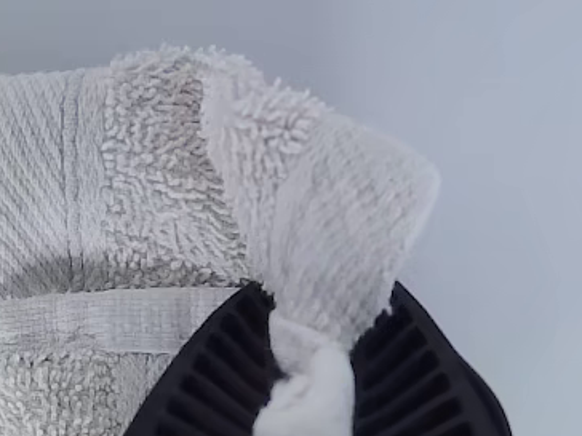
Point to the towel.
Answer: 27,184
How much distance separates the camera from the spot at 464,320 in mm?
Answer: 138 mm.
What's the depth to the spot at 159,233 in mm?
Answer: 132 mm.
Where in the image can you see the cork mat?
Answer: I can't find the cork mat in this picture.
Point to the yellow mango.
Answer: I can't find the yellow mango in this picture.
